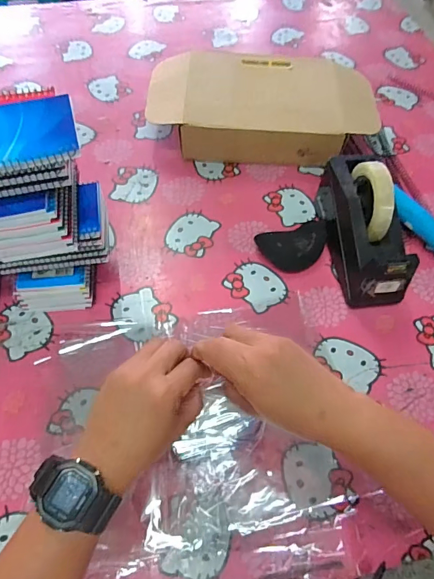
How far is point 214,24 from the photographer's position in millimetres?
956

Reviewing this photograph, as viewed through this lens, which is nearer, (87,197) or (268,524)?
(268,524)

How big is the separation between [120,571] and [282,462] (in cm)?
20.0

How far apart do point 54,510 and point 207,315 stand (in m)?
0.32

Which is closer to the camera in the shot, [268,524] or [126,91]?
[268,524]

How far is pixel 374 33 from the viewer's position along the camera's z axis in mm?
945

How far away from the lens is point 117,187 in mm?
670

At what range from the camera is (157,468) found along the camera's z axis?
0.45 metres

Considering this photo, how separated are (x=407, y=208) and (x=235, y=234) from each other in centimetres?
26.2

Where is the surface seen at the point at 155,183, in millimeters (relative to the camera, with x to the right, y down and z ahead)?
(-102, -175, 675)

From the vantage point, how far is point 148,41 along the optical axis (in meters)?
0.90

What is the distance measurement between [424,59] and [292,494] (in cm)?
93.6

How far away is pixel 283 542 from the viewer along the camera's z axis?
16.07 inches

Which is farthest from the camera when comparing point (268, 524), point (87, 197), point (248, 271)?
point (248, 271)

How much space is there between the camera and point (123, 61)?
871 mm

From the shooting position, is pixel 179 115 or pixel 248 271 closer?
pixel 248 271

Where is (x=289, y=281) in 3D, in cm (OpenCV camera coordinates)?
(10.4, -1.1, 57.9)

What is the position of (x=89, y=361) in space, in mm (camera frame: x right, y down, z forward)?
(-161, 91, 507)

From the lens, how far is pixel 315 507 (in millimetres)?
424

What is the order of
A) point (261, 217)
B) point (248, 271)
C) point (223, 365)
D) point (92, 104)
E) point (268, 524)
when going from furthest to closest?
point (92, 104) > point (261, 217) > point (248, 271) > point (268, 524) > point (223, 365)

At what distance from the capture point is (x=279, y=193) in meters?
0.67

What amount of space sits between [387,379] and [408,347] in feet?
0.19

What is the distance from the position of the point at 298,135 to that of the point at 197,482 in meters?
0.53
